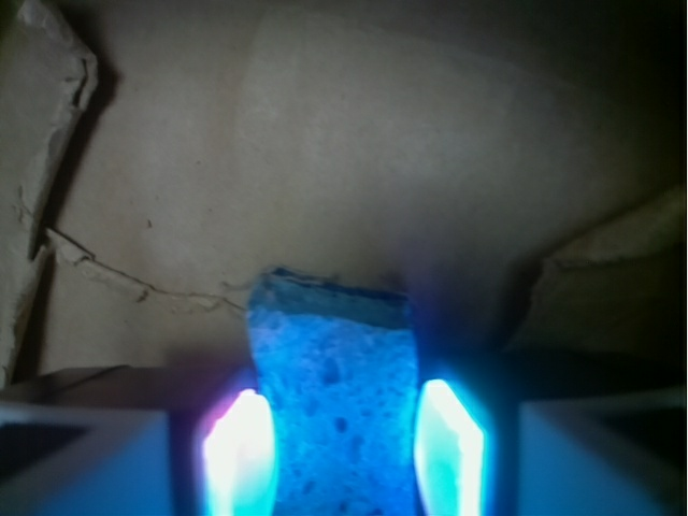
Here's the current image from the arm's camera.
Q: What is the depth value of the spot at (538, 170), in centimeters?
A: approx. 7 centimeters
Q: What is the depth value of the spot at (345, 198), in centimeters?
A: approx. 7 centimeters
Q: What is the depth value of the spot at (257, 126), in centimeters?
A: approx. 7 centimeters
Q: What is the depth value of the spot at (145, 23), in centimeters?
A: approx. 7 centimeters
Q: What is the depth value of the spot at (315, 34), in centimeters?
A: approx. 7 centimeters
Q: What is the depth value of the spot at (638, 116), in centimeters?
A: approx. 7 centimeters
